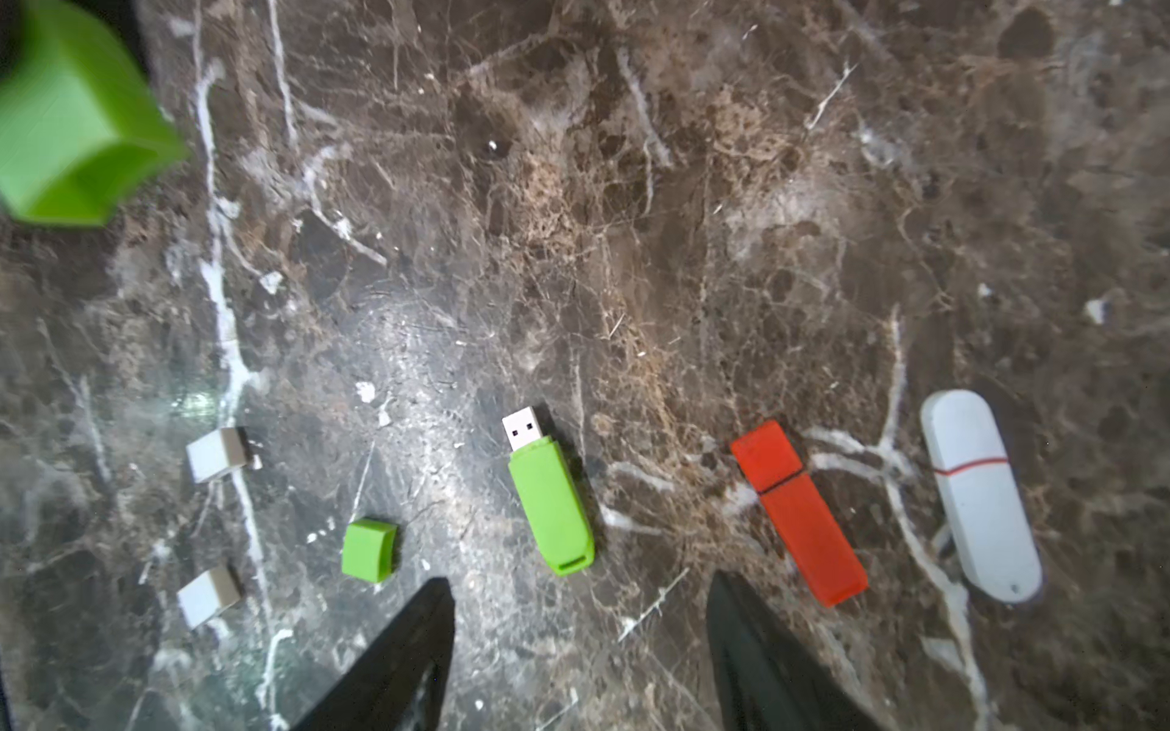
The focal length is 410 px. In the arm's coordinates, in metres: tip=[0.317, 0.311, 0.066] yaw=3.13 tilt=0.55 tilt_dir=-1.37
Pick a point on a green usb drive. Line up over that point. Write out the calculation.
Green usb drive: at (550, 501)
Going straight down, the gripper lands at: (605, 524)
Offset right in the image ≈ -0.019 m
Offset up in the image ≈ 0.009 m
Image right, in the arm's axes = (cos(yaw), sin(yaw)) = (cos(3.13), sin(3.13)) = (-1.000, 0.012)
Image up, in the arm's axes = (-sin(yaw), cos(yaw)) = (-0.012, -1.000)
Move = offset right × image right + offset up × image up = -0.019 × (-1.000, 0.012) + 0.009 × (-0.012, -1.000) = (0.019, -0.009) m
Target = tip + move = (0.317, 0.311) + (0.019, -0.009) = (0.336, 0.302) m
Distance to move = √(0.019² + (-0.009)²) = 0.021 m
Lined up already (within 0.02 m)? 0.021 ≥ 0.02, so no
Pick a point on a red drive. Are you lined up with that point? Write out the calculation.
Red drive: at (818, 546)
Going straight down, the gripper lands at: (605, 524)
Offset right in the image ≈ 0.069 m
Offset up in the image ≈ -0.001 m
Image right, in the arm's axes = (cos(yaw), sin(yaw)) = (cos(3.13), sin(3.13)) = (-1.000, 0.012)
Image up, in the arm's axes = (-sin(yaw), cos(yaw)) = (-0.012, -1.000)
Move = offset right × image right + offset up × image up = 0.069 × (-1.000, 0.012) + (-0.001) × (-0.012, -1.000) = (-0.069, 0.002) m
Target = tip + move = (0.317, 0.311) + (-0.069, 0.002) = (0.248, 0.313) m
Distance to move = √((-0.069)² + 0.002²) = 0.069 m
Lined up (within 0.02 m)? 0.069 ≥ 0.02, so no
